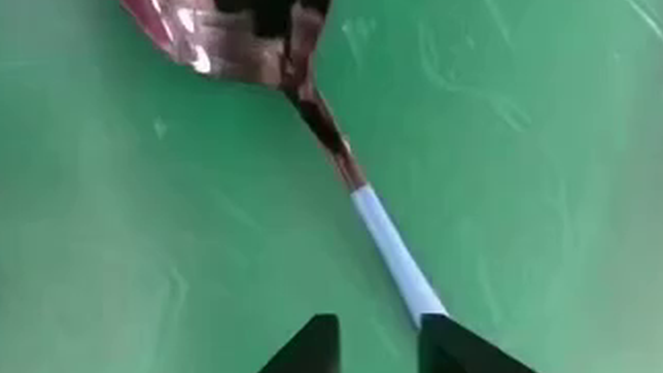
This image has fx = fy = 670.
Measured in 3D, the distance from the surface at x=379, y=5 to the surface at x=309, y=202 is 47 millimeters.
The surface at x=126, y=268 appears at a camera distance of 153 millimeters.
In this image, the depth of the surface at x=379, y=5 is roughly 147 millimeters.
The image puts the surface at x=77, y=147 at a depth of 143 millimeters.
Given the surface at x=429, y=256 and the surface at x=66, y=182, the farther one from the lens is the surface at x=429, y=256.
In camera coordinates, the surface at x=309, y=202 has a depth of 158 millimeters.
